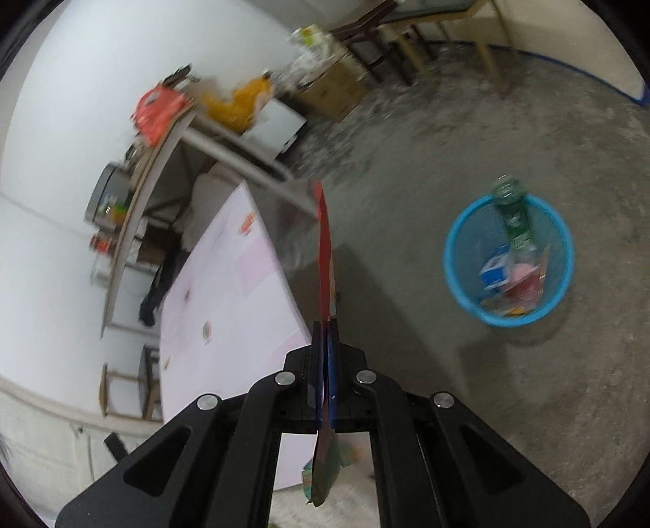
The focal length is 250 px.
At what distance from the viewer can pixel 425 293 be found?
0.65m

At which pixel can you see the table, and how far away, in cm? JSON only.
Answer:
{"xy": [227, 292], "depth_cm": 40.0}

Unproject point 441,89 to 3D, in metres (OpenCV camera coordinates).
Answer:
(0.527, -0.800, 0.804)

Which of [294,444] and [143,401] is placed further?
[143,401]

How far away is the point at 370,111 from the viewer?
3.581ft

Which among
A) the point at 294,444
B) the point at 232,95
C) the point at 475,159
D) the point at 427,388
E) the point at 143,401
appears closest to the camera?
the point at 294,444

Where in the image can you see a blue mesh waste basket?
[460,280]

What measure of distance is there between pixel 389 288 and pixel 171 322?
2.175 ft

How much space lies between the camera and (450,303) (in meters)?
0.59

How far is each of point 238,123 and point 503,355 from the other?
1758 mm

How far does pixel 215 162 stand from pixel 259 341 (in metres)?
1.35

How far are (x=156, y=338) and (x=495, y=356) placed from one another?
60.70 inches

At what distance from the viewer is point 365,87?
1.17 m

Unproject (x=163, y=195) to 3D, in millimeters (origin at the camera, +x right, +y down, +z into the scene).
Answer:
(-1205, -552, 1547)

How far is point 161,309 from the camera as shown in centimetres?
117.1

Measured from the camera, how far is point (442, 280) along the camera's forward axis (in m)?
0.62

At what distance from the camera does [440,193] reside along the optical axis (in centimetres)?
70.1

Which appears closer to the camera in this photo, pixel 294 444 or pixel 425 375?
pixel 294 444

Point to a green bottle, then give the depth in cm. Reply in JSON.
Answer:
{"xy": [513, 212], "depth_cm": 32.7}

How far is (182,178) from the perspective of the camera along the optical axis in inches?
60.06
